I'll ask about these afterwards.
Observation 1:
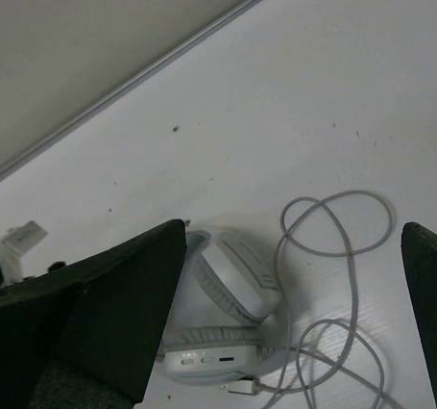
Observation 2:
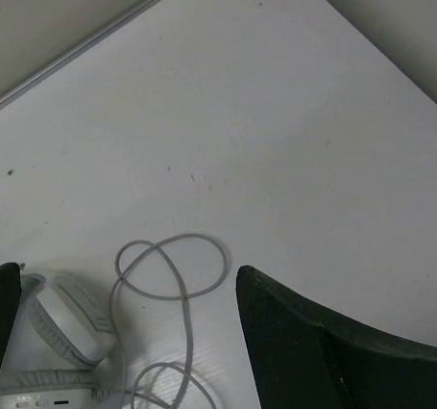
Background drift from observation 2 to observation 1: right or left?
right
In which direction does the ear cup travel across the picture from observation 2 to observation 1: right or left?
right
